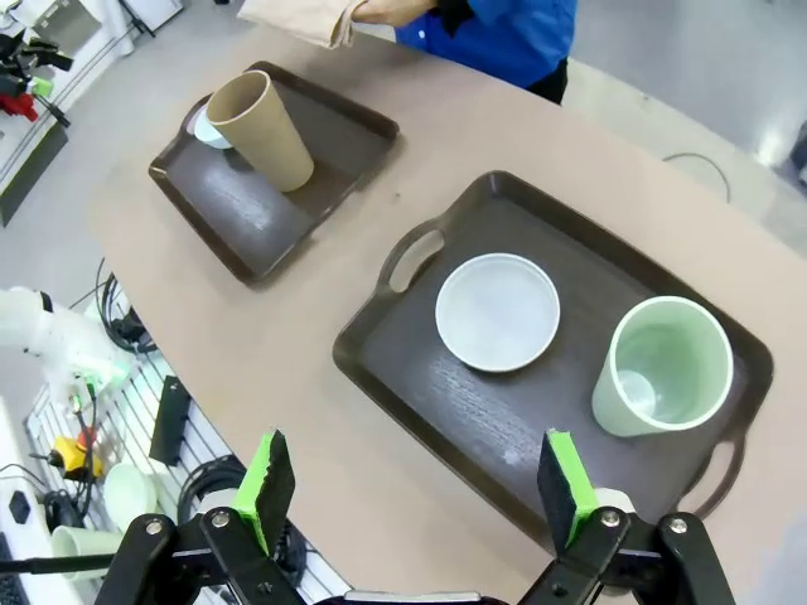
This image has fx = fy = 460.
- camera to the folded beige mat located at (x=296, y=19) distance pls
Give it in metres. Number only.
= 0.512
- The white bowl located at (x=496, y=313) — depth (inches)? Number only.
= 17.6
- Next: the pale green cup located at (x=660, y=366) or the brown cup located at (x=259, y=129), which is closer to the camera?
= pale green cup
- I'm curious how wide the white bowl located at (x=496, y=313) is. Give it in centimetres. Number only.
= 11.5
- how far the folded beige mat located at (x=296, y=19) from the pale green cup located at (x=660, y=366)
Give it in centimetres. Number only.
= 59.6
